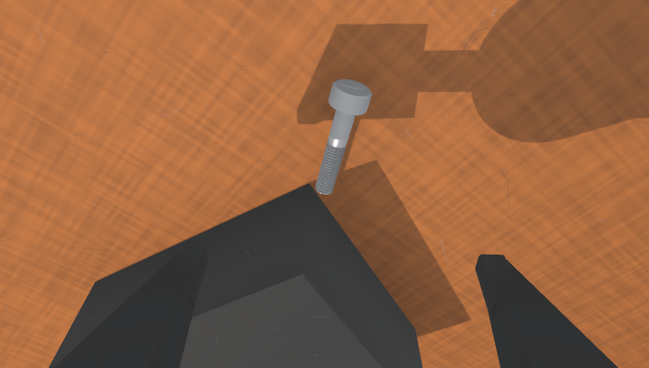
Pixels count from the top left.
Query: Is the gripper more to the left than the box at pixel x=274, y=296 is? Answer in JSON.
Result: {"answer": false}
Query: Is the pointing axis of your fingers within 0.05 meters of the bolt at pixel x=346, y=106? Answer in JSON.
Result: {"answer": true}
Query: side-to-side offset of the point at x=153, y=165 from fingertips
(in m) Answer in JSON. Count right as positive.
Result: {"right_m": -0.083}
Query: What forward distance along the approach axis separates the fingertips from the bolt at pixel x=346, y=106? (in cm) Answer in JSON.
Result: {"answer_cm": 5.0}
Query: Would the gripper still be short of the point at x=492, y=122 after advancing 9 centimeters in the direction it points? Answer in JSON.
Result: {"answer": false}
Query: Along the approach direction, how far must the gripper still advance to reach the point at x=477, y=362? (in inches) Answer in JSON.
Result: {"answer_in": 2.5}
